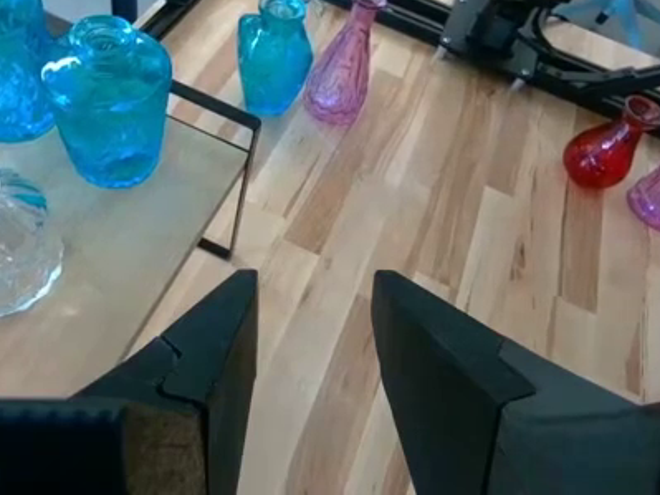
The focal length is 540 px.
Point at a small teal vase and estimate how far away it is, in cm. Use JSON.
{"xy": [275, 52], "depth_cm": 52.1}
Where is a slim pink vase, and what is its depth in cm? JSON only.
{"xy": [341, 57], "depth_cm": 55.6}
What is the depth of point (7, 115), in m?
0.318
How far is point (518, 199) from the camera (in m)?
0.585
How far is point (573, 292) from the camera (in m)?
0.525
